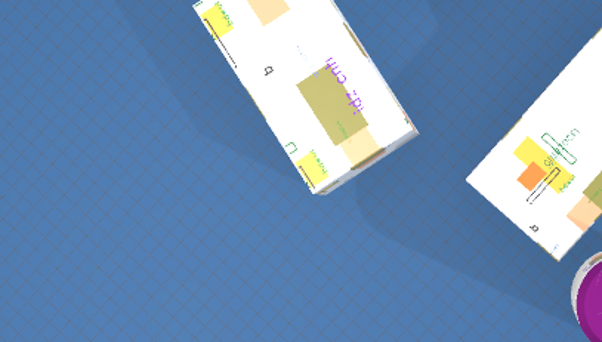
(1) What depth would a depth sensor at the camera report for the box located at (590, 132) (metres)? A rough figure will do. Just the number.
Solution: 1.10
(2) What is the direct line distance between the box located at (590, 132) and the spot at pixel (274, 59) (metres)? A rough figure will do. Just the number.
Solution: 0.18
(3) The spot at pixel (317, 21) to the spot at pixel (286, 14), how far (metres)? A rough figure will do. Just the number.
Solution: 0.02
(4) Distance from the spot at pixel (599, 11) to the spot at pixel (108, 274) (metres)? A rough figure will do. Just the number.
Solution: 0.32
